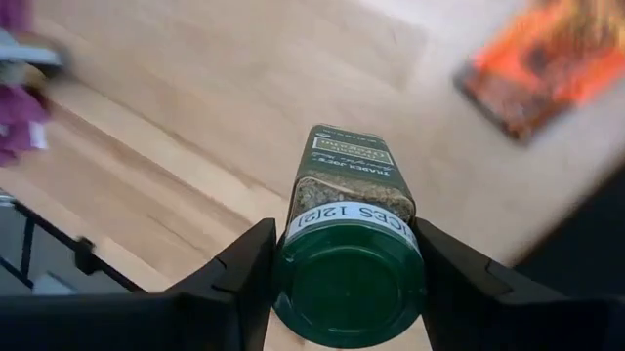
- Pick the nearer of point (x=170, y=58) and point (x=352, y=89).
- Point (x=352, y=89)
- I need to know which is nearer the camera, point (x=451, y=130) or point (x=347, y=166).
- Point (x=347, y=166)
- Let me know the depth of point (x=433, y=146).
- 0.267 m
